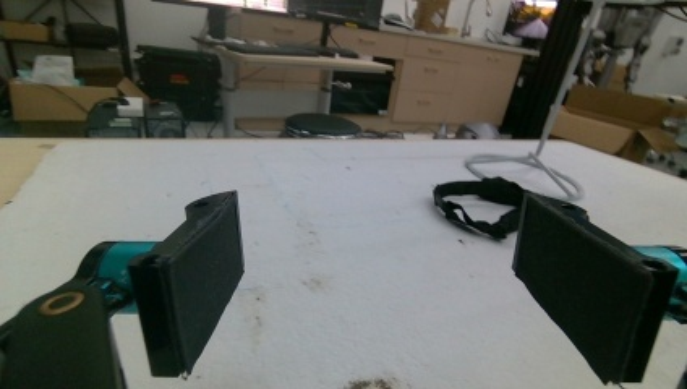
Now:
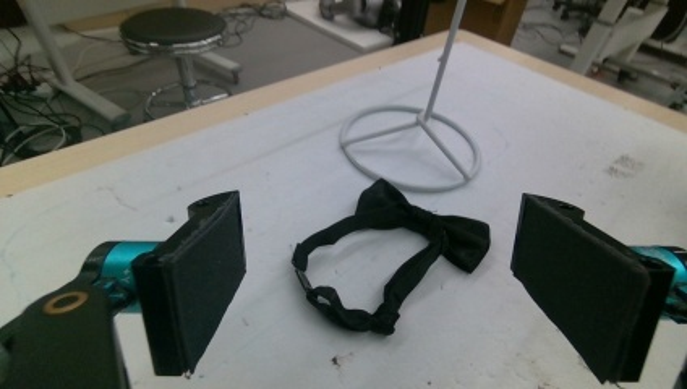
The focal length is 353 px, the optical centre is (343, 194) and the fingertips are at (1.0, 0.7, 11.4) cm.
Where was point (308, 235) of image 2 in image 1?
[445, 183]
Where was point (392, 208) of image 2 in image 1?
[508, 187]
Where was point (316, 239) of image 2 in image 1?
[449, 187]
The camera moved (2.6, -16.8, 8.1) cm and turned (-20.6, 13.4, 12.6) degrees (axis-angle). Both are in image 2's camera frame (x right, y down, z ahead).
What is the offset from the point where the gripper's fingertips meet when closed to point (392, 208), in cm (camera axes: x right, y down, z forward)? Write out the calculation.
Match in image 1: (508, 187)
Lens distortion: small
Without the rotation = (508, 187) rotated by (20.6, -13.4, -12.6) degrees = (406, 31)
Disparity in y = 31 − 208 = -177 px
Pixels from centre = 31 − 194 = -163 px
Depth = (focal length × move down − pixels from centre × move ahead) / disparity = (353 × (-16.8) − (-163) × 8.1) / (-177) = (-5930.4 − (-1320.3)) / (-177) = -4610.1 / (-177) = 26.0 cm
Right of the camera = (x − centre x) × depth / focal length = (392 − 343) × 26.0 / 353 = 3.6 cm
Down from the camera = (y − centre y) × depth / focal length = (208 − 194) × 26.0 / 353 = 1.0 cm
Offset = (right, down, depth) − fingertips = (3.6, 1.0, 26.0) − (1.0, 0.7, 11.4) = (2.6, 0.3, 14.6) cm
Is that point where the fingertips would close? no
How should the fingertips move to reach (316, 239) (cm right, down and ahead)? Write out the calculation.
Match in image 1: (449, 187)
Lens distortion: small
Without the rotation = (449, 187) rotated by (20.6, -13.4, -12.6) degrees = (350, 41)
Disparity in y = 41 − 239 = -198 px
Pixels from centre = 41 − 194 = -153 px
Depth = (focal length × move down − pixels from centre × move ahead) / disparity = (353 × (-16.8) − (-153) × 8.1) / (-198) = (-5930.4 − (-1239.3)) / (-198) = -4691.1 / (-198) = 23.7 cm
Right of the camera = (x − centre x) × depth / focal length = (316 − 343) × 23.7 / 353 = -1.8 cm
Down from the camera = (y − centre y) × depth / focal length = (239 − 194) × 23.7 / 353 = 3.0 cm
Offset = (right, down, depth) − fingertips = (-1.8, 3.0, 23.7) − (1.0, 0.7, 11.4) = (-2.8, 2.3, 12.3) cm
Is that point where the fingertips would close? no
